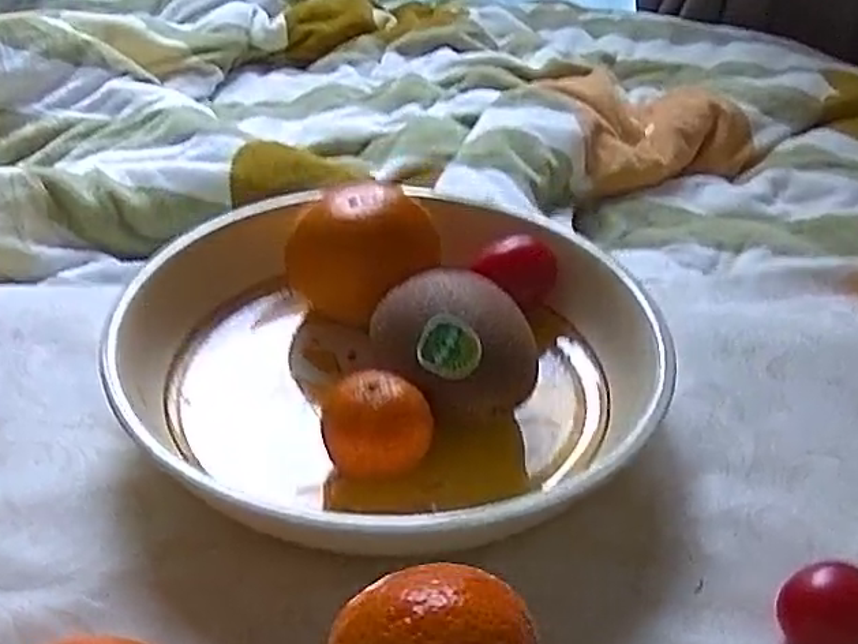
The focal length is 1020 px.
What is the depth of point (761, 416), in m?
0.380
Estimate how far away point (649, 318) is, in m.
0.363
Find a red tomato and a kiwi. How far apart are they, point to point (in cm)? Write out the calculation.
Red tomato: at (831, 601), depth ≈ 28.5 cm
Kiwi: at (444, 330), depth ≈ 33.1 cm
Offset in the image plane ≈ 14.2 cm
Depth offset = 33.1 - 28.5 = 4.6 cm
Straight-line distance = √(offset in the image plane² + depth offset²) = √(14.2² + 4.6²) = 14.9 cm
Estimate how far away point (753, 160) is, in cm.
95.4
